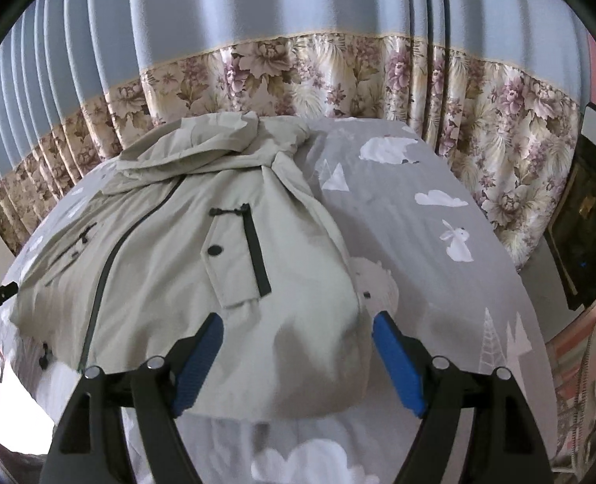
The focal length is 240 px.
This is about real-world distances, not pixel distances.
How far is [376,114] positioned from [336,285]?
0.683 m

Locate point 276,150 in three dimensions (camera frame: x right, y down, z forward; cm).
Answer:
(-3.2, -13.7, 34.0)

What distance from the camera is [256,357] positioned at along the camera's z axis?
151 millimetres

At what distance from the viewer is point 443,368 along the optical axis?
6.4 cm

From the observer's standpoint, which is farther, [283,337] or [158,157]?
[158,157]

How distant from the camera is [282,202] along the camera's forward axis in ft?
0.843

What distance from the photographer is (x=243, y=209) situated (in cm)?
27.5

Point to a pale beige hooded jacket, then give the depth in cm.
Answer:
[187, 266], 22.0 cm

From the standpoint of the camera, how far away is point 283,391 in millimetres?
128

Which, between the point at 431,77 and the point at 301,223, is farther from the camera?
the point at 431,77

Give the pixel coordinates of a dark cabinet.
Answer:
(583, 211)

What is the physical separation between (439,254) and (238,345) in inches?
7.90

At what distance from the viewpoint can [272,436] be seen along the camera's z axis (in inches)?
4.58

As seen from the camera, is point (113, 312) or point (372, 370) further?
point (113, 312)

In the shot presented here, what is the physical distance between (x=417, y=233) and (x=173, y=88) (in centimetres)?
73.2

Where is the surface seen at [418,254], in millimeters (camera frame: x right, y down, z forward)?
(117, 12, 213)

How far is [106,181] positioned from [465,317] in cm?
75.0

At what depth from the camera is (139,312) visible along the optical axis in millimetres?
179

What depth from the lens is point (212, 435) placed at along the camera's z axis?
115mm
